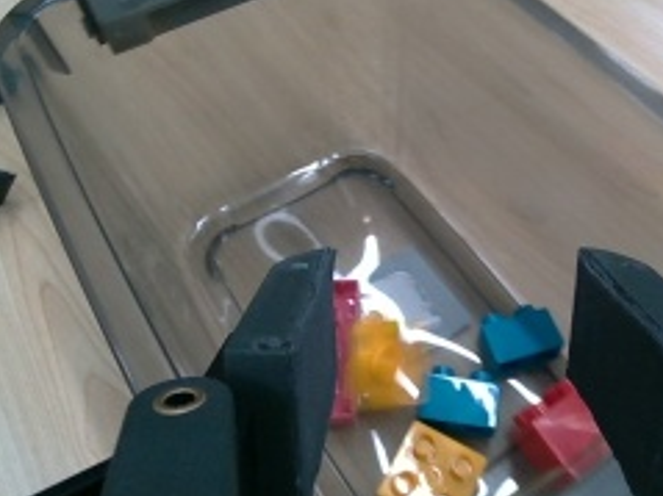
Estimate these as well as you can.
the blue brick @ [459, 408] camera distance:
239 millimetres
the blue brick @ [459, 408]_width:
26 millimetres
